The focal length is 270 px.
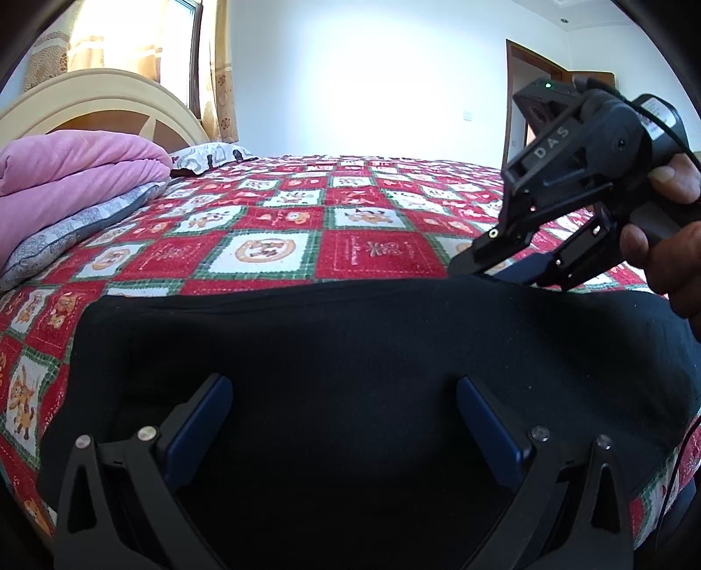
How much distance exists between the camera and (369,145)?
6.613 ft

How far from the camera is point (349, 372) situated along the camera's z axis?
103 millimetres

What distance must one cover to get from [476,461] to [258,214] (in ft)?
1.041

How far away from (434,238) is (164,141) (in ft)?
4.391

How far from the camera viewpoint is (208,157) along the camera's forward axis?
2.684 ft

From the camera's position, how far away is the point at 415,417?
93 mm

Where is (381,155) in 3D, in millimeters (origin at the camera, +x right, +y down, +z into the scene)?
(340, -1245, 2070)

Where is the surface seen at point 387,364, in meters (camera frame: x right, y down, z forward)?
(0.018, 0.027, 0.106)

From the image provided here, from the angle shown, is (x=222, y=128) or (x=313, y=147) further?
(x=313, y=147)

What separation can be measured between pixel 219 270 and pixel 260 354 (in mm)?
115

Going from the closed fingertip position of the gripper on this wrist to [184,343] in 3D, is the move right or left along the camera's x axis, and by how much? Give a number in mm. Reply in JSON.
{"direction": "left", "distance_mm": 70}

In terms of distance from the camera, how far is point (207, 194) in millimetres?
458

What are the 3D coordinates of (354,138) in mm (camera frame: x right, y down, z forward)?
(99, -1362, 1980)

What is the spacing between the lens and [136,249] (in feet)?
0.762

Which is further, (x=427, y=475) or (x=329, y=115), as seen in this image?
(x=329, y=115)

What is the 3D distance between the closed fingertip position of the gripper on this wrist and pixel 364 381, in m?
0.030

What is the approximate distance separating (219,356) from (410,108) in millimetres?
2469

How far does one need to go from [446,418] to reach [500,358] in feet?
0.141

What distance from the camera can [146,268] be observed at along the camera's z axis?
0.195 meters

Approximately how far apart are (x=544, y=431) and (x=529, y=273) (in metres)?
0.121

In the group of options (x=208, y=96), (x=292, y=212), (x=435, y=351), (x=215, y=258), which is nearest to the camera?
(x=435, y=351)

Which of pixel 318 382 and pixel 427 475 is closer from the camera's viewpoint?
pixel 427 475

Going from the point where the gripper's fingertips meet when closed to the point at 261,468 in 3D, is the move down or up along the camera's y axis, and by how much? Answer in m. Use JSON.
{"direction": "down", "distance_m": 0.026}

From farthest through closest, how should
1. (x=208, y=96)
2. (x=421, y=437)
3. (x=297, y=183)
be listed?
(x=208, y=96)
(x=297, y=183)
(x=421, y=437)

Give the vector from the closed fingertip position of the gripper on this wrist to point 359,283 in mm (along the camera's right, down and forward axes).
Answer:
(9, -43, 8)

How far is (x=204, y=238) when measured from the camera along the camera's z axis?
24.2cm

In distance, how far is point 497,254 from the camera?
13.0 centimetres
